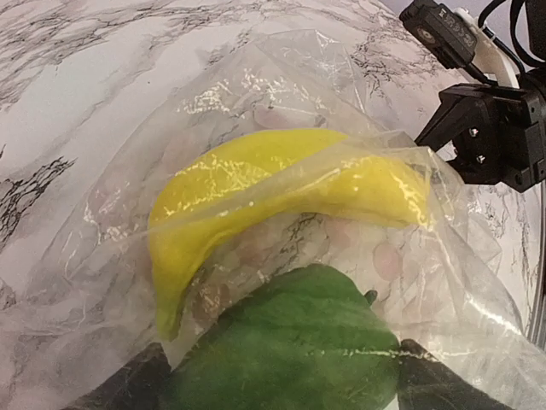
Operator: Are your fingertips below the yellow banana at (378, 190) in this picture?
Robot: yes
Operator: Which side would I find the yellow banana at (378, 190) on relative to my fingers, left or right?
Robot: right
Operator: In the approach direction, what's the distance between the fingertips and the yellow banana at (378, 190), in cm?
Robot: 4.7
